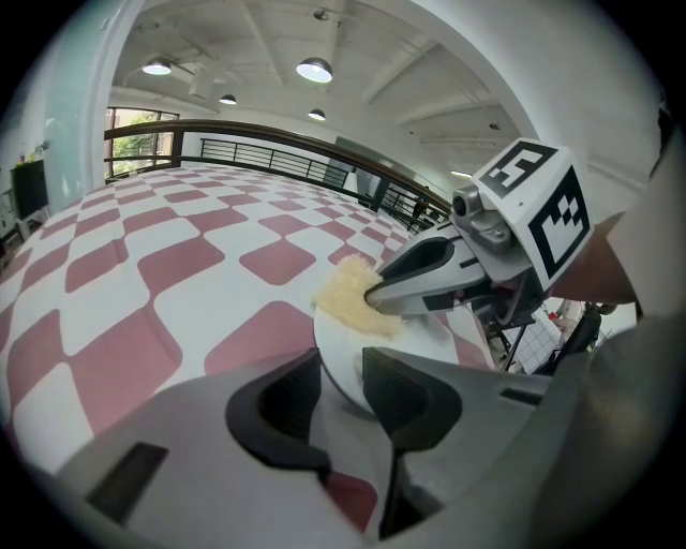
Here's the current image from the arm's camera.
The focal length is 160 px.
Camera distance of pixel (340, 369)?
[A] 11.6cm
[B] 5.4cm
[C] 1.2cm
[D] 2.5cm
A

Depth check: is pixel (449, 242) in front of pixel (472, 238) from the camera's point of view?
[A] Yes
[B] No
B

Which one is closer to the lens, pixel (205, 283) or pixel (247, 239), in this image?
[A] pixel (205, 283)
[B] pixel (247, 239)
A

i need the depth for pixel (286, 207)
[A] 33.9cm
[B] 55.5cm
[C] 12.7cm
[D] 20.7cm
A

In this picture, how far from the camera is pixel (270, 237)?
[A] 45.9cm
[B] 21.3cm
B

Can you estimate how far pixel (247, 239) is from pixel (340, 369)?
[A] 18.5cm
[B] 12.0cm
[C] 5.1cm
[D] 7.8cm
A

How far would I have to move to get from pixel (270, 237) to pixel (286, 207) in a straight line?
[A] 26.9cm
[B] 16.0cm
B

